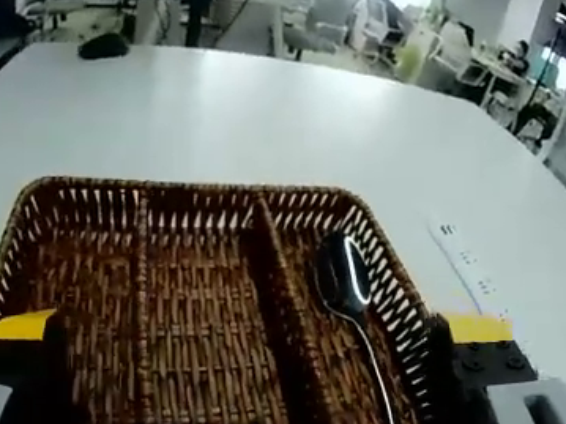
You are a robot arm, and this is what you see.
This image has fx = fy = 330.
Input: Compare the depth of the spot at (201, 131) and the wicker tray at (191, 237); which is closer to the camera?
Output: The wicker tray at (191, 237), by the look of it.
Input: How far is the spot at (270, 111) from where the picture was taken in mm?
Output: 447 mm.
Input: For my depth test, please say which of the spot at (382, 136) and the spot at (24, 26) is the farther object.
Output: I think the spot at (24, 26).
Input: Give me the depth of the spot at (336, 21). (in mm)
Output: About 2846 mm from the camera.
